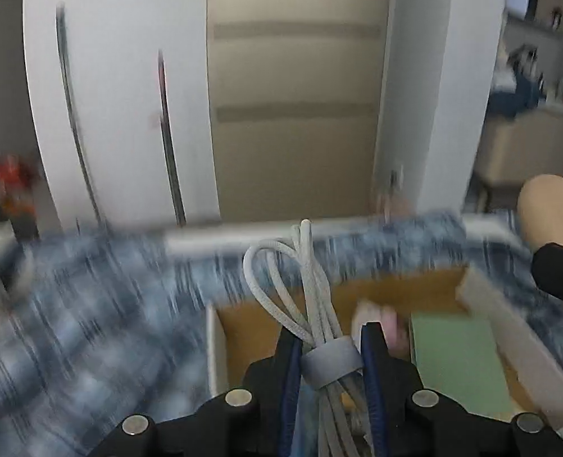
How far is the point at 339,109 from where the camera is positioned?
0.994 m

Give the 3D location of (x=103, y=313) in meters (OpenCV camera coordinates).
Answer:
(-0.161, 0.073, 0.274)

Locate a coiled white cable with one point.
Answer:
(318,314)

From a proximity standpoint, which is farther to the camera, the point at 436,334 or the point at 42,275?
the point at 42,275

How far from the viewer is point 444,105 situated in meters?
1.096

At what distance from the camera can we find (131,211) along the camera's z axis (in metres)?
1.631

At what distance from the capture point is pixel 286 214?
3.849ft

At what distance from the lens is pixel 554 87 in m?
1.441

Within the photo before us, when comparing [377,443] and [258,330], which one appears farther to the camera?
[258,330]

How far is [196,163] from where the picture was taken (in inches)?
60.87

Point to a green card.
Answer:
(458,364)

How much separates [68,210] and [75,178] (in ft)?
0.636

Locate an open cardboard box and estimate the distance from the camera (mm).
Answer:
(218, 353), 231 mm

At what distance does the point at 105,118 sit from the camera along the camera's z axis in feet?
4.455

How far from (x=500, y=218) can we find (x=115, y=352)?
0.514 m

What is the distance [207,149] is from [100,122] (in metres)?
0.532

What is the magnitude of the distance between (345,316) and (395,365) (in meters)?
0.203

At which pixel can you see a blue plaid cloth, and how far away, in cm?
(79, 330), 25.3 cm

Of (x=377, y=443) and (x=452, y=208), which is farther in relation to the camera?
(x=452, y=208)

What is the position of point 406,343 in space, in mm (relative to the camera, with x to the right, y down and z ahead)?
(95, 90, 245)

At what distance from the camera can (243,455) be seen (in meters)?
0.064
